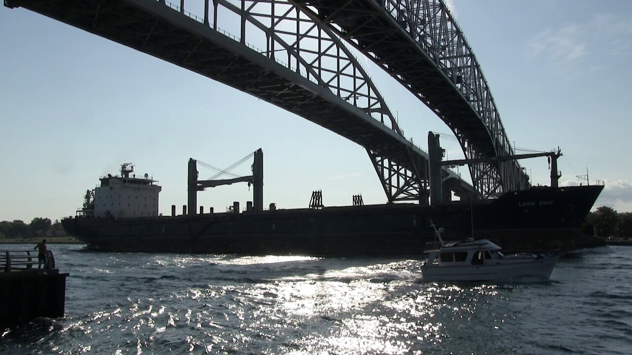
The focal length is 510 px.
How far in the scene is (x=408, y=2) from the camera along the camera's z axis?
36.8 meters

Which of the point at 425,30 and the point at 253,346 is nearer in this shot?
the point at 253,346

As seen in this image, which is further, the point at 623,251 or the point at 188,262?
the point at 623,251

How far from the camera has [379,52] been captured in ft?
124

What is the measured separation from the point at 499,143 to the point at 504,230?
31281mm

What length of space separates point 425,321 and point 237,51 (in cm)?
2110

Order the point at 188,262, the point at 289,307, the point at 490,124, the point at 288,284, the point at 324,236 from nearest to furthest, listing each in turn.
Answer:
the point at 289,307 → the point at 288,284 → the point at 188,262 → the point at 324,236 → the point at 490,124

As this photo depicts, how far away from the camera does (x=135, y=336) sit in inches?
558

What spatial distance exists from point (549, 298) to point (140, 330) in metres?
14.5

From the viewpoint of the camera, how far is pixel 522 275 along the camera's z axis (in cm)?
2353

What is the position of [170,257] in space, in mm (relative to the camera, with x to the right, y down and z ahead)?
(-12826, 7077, 45250)

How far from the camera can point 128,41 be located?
29.1 m

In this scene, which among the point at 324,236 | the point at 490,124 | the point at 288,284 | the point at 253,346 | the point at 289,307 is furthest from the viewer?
the point at 490,124

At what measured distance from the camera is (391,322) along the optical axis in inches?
607

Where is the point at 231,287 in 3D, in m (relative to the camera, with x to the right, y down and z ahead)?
(-3.88, 5.06, 23.64)

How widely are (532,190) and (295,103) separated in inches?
787

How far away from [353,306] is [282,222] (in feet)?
103

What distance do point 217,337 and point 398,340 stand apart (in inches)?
194

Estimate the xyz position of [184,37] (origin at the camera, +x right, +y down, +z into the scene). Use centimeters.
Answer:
(-740, -790, 2895)

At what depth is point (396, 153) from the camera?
68250 millimetres

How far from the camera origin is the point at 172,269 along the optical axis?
32219 millimetres

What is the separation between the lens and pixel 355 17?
32031 mm
